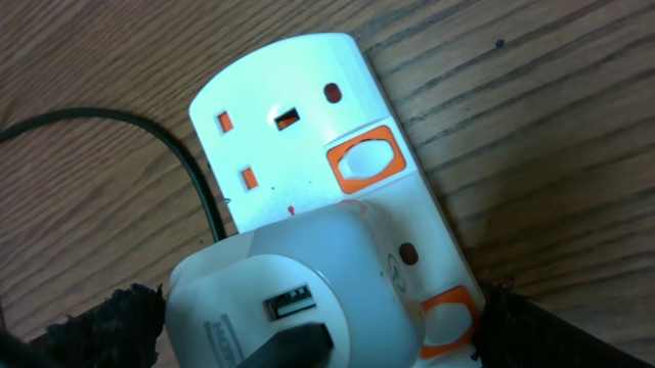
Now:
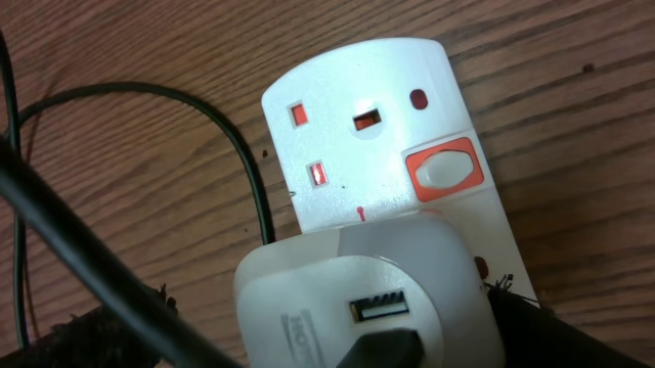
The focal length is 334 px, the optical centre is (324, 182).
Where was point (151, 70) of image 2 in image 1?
[96, 93]
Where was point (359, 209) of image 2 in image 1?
[290, 208]
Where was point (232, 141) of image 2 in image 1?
[177, 155]
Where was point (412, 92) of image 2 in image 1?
[326, 86]
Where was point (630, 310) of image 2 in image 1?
[567, 277]
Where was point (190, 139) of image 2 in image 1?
[140, 158]
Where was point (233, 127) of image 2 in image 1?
[178, 141]
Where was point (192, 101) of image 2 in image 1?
[136, 121]
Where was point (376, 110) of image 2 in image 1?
[294, 109]
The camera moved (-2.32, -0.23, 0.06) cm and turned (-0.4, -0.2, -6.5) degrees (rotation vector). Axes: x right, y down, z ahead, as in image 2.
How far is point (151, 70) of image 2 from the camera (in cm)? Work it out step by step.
Match in image 1: (96, 93)
Lens distortion: small
With the camera's turn undone = (96, 93) rotated by (0.4, 0.2, 6.5) degrees = (109, 66)
Disparity in x = 109 - 151 = -42 px
Pixels from centre = 109 - 324 = -215 px
Depth = (focal length * move right - pixels from centre * move ahead) / disparity = (334 * (-2.32) - (-215) * 0.06) / (-42) = (-774.88 - (-12.9)) / (-42) = -761.98 / (-42) = 18.1 cm
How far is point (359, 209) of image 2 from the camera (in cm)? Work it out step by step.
Match in image 1: (290, 208)
Lens distortion: small
With the camera's turn undone = (290, 208) rotated by (0.4, 0.2, 6.5) degrees = (289, 202)
Disparity in x = 289 - 359 = -70 px
Pixels from centre = 289 - 324 = -35 px
Depth = (focal length * move right - pixels from centre * move ahead) / disparity = (334 * (-2.32) - (-35) * 0.06) / (-70) = (-774.88 - (-2.1)) / (-70) = -772.78 / (-70) = 11.0 cm
